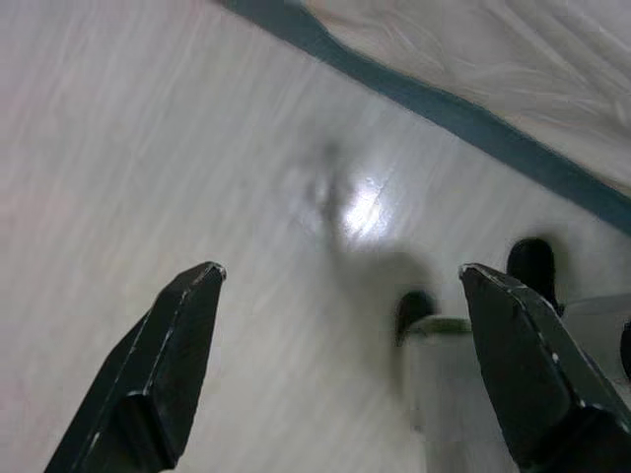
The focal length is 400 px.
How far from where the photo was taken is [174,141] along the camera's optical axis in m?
0.73

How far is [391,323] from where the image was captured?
67.0cm

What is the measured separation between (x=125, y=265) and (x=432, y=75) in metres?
0.61

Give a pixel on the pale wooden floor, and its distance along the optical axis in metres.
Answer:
[148,148], 0.730 metres

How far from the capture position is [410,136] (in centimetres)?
65.2

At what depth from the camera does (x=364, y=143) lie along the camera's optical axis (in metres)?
0.66

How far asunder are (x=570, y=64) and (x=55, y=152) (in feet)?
2.58

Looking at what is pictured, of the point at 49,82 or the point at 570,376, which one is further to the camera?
the point at 49,82

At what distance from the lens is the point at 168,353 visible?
7.4cm

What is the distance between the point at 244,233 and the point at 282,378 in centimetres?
26.5

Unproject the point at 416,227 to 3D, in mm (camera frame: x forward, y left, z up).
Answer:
(652, -161, 12)

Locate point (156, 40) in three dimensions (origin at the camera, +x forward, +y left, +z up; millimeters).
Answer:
(669, 271, 326)

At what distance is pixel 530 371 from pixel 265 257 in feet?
2.05

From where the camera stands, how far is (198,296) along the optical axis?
0.300 feet

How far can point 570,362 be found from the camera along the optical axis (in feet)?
0.23

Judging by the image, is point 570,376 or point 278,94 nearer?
point 570,376

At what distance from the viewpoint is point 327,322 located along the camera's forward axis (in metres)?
0.68

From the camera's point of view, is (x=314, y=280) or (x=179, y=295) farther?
(x=314, y=280)
